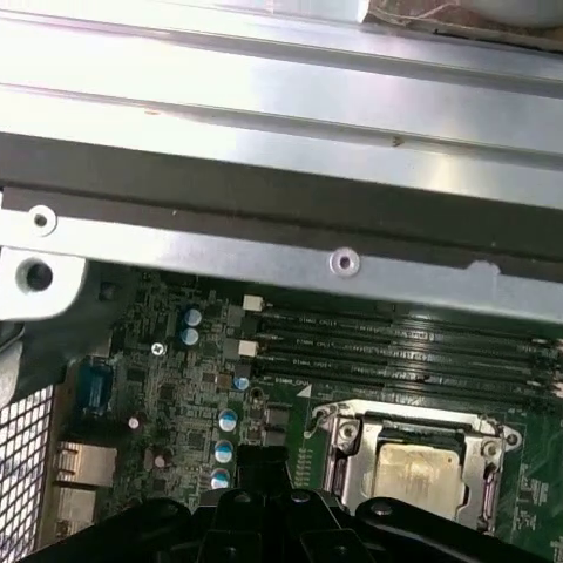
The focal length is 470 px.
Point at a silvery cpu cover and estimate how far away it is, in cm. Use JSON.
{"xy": [360, 462], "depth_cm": 21.7}
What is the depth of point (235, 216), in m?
0.076
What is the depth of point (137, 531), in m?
0.098
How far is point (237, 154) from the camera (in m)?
0.249
